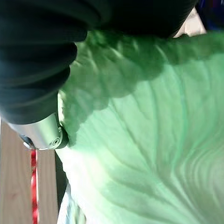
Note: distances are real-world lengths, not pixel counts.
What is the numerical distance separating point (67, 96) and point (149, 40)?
6.6 cm

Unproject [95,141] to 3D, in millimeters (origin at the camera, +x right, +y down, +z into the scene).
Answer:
(-12, 21, 103)

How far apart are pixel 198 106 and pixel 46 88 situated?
0.305 ft

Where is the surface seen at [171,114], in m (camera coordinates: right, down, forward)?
(0.041, 0.002, 0.100)

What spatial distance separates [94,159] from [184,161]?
64 millimetres

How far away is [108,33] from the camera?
0.327 feet

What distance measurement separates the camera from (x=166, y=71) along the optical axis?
97mm

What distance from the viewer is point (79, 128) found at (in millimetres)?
103

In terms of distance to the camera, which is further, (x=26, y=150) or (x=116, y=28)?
(x=26, y=150)

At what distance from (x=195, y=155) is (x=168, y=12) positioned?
9.1 cm

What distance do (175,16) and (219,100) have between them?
0.066 meters

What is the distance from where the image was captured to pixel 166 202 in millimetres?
105

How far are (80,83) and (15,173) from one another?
225mm

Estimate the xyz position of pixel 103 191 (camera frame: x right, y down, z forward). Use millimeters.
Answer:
(-6, 58, 106)

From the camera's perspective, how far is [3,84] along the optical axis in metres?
0.054

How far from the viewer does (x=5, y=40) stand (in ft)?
0.156

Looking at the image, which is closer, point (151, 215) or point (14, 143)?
point (151, 215)

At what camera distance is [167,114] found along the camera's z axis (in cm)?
10.0

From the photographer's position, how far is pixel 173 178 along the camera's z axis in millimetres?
103

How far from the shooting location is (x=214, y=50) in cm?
10.3
